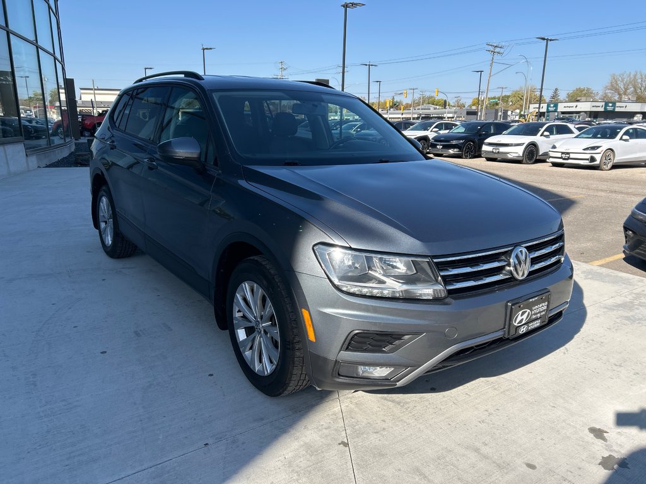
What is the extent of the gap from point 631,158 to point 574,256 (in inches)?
484

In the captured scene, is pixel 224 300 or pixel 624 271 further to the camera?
pixel 624 271

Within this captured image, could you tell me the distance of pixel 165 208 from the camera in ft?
12.0

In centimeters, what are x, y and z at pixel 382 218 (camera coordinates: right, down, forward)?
(29, -12, 243)

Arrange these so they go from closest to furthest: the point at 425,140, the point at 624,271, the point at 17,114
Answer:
the point at 624,271 < the point at 17,114 < the point at 425,140

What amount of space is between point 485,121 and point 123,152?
18.2 metres

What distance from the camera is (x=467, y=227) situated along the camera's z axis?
2482 millimetres

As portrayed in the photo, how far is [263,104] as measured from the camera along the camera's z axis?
3.53 m

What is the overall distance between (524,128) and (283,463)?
730 inches

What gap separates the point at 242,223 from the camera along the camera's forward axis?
9.04ft

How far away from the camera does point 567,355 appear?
3.42 metres

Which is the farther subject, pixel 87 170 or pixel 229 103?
pixel 87 170

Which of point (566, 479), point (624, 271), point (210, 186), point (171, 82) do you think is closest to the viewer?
point (566, 479)

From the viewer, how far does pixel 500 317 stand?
8.04ft

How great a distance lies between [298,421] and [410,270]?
1057mm

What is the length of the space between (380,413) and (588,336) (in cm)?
193

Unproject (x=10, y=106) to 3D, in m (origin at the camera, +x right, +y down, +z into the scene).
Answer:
(-7.84, -3.41, 12.38)

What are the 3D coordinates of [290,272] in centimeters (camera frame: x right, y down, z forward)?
(-16, 15, 241)

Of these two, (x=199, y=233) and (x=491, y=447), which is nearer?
(x=491, y=447)

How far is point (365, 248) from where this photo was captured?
2.29 metres

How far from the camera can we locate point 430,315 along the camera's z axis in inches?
89.3

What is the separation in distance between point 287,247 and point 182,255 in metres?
1.37

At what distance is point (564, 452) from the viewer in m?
2.45
